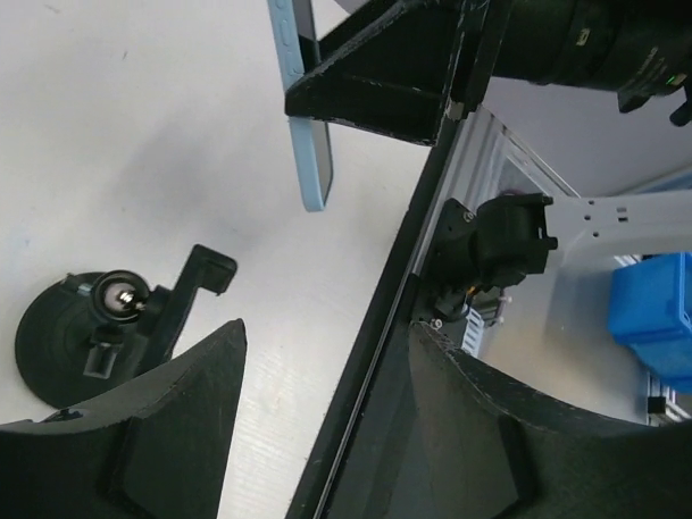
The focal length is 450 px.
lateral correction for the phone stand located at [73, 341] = left
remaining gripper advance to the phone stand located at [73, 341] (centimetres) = 9
